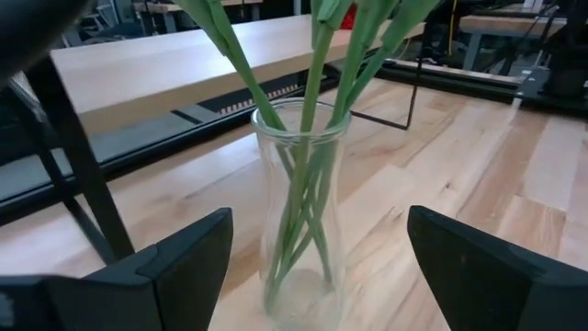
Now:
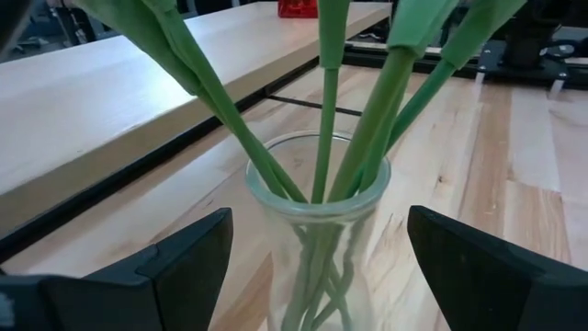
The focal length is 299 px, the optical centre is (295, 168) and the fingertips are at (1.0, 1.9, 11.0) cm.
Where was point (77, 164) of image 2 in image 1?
[132, 106]
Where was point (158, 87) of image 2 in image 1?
[207, 64]
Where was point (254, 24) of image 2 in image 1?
[301, 30]
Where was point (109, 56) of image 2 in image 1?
[172, 44]
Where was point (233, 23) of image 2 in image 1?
[283, 28]
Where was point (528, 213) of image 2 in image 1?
[526, 225]
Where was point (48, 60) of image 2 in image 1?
[124, 44]
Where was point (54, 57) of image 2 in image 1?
[129, 43]
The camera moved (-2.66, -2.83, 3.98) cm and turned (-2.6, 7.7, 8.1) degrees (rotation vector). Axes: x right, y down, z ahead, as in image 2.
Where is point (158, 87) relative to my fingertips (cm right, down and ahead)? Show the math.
Same point in image 1: (207, 64)
Lens distortion: small
Corrected for the turn = (207, 64) rotated by (2.6, -7.7, -8.1) degrees = (143, 60)
Disparity in y = 60 − 87 = -27 px
Pixels from centre = 60 − 168 = -108 px
Depth = (focal length × move down − pixels from centre × move ahead) / disparity = (299 × (-2.83) − (-108) × 3.98) / (-27) = (-846.17 − (-429.84)) / (-27) = -416.33 / (-27) = 15.4 cm
Right of the camera = (x − centre x) × depth / focal length = (158 − 295) × 15.4 / 299 = -7.1 cm
Down from the camera = (y − centre y) × depth / focal length = (87 − 168) × 15.4 / 299 = -4.2 cm
Offset = (right, down, depth) − fingertips = (-7.1, -4.2, 15.4) − (1.0, 1.9, 11.0) = (-8.1, -6.1, 4.4) cm
Between the fingers? no
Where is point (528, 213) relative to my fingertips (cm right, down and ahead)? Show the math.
Same point in image 1: (526, 225)
Lens distortion: small
Corrected for the turn = (526, 225) rotated by (2.6, -7.7, -8.1) degrees = (471, 179)
Disparity in x = 471 − 528 = -57 px
Pixels from centre = 471 − 295 = 176 px
Depth = (focal length × move right − pixels from centre × move ahead) / disparity = (299 × (-2.66) − 176 × 3.98) / (-57) = (-795.34 − 700.48) / (-57) = -1495.82 / (-57) = 26.2 cm
Right of the camera ≈ 20.7 cm
Down from the camera ≈ 4.1 cm
Offset = (right, down, depth) − fingertips = (20.7, 4.1, 26.2) − (1.0, 1.9, 11.0) = (19.7, 2.2, 15.2) cm
Between the fingers? no
